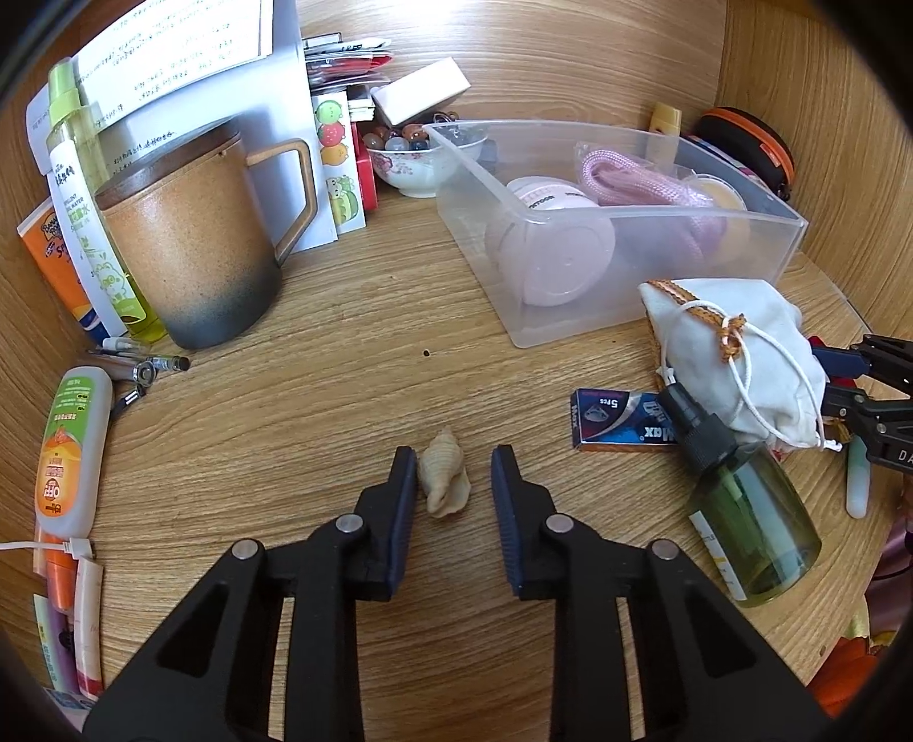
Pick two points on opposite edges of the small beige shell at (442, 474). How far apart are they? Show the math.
True span ≈ 2.8 cm
Edges: (434, 436), (451, 514)
Span in pixels = √((451 − 434)² + (514 − 436)²) = 80 px
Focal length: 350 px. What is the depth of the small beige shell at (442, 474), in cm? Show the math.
Distance from the camera = focal length × true span / span in pixels = 350 × 2.8 / 80 = 12.2 cm
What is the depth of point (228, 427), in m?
0.14
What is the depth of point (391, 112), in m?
0.21
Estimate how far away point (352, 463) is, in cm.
13.0
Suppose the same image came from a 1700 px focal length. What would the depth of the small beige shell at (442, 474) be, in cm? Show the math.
Distance from the camera = focal length × true span / span in pixels = 1700 × 2.8 / 80 = 59.5 cm
